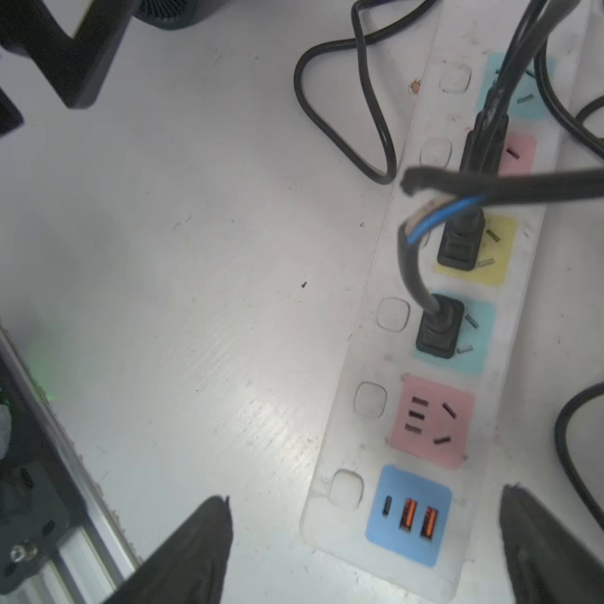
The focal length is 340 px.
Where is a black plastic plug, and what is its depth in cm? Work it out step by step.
Position in the image: (438, 334)
Endpoints: (421, 321), (459, 330)
Apparent size = sqrt((459 - 421)^2 + (330 - 321)^2) = 39 px
Physical size: about 1.9 cm
Depth = focal length * physical size / apparent size = 340 * 1.9 / 39 = 16.6 cm
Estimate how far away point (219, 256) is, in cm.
23.2
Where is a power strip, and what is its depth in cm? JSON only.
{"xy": [391, 502], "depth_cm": 16.4}
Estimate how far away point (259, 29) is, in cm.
25.5
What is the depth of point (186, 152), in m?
0.25
